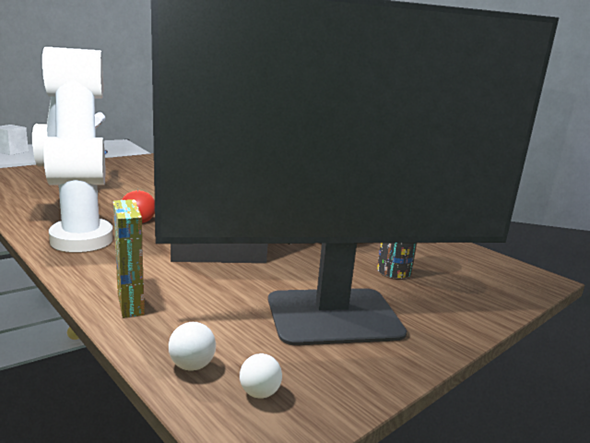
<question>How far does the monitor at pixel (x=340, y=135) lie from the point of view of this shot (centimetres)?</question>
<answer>78.0</answer>
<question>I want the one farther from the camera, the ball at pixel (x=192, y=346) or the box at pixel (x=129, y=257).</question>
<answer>box</answer>
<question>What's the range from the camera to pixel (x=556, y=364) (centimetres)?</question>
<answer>232.9</answer>
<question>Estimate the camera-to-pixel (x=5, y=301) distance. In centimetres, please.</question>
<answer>214.0</answer>
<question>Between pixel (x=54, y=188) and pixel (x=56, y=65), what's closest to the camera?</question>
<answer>pixel (x=56, y=65)</answer>
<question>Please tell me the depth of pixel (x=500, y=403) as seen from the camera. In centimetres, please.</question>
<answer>203.5</answer>
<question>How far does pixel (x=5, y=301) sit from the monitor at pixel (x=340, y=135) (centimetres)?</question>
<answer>193.3</answer>
